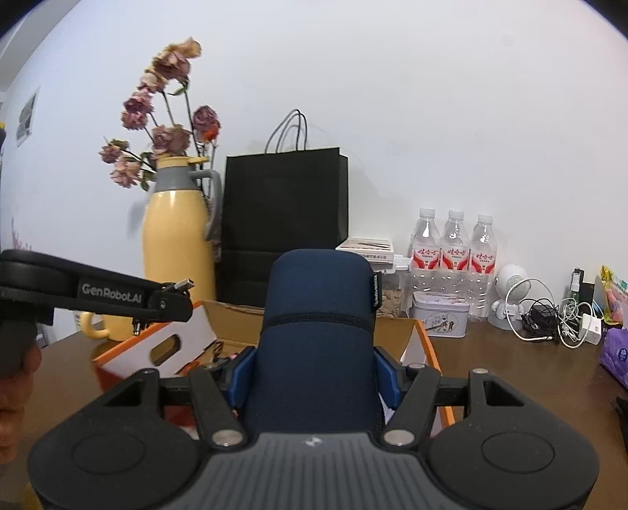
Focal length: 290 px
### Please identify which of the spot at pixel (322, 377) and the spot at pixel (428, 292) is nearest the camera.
spot at pixel (322, 377)

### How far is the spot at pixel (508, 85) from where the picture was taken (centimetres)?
43.7

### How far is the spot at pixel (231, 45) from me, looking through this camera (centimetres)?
57.3

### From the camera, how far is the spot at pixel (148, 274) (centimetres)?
47.1

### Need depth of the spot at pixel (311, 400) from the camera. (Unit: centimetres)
10.5

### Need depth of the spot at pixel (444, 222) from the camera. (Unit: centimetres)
56.4

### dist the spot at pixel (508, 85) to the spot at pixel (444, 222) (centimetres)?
38.4

